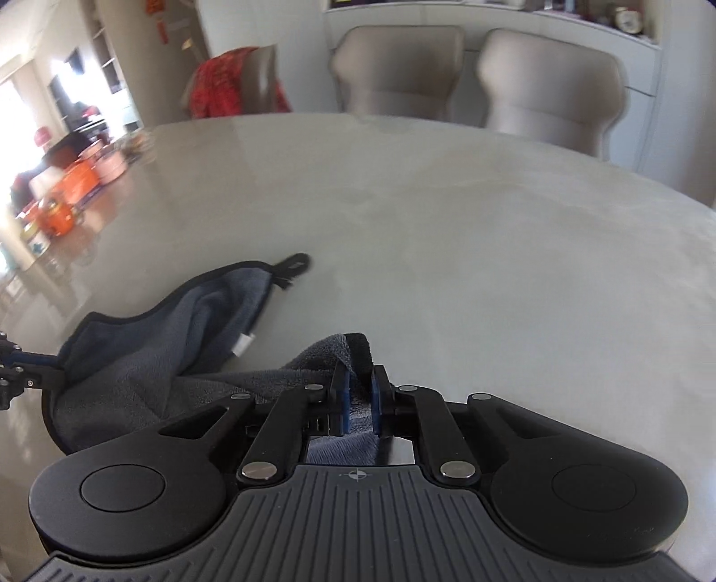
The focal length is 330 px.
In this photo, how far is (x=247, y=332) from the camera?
0.269m

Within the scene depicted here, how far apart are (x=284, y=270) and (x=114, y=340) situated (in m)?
0.178

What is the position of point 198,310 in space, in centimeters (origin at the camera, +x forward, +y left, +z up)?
(26.9, 14.1, -1.2)

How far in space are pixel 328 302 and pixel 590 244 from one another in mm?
273

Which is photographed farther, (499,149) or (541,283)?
(499,149)

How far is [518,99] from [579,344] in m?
0.916

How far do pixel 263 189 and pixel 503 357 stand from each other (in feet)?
1.185

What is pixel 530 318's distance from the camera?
0.799 feet

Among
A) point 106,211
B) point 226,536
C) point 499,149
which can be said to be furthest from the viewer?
point 106,211

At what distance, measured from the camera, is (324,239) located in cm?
33.6

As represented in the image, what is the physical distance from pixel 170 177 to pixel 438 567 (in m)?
0.671

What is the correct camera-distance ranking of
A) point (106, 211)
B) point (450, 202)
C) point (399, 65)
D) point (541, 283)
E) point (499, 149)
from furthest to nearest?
1. point (399, 65)
2. point (106, 211)
3. point (499, 149)
4. point (450, 202)
5. point (541, 283)

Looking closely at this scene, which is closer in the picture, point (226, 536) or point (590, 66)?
point (226, 536)

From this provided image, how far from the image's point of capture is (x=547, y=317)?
0.793 feet

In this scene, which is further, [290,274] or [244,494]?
[290,274]

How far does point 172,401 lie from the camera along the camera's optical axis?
0.198 meters

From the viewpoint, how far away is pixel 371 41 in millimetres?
887

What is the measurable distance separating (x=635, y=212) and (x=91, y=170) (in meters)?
1.043

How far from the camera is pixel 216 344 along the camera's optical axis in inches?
10.12

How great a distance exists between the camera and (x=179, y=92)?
2378mm

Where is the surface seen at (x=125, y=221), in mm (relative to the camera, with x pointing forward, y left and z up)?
(459, 398, 126)

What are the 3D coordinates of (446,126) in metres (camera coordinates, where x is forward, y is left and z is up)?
(0.483, -0.143, 0.276)

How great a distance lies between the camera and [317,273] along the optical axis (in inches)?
12.08
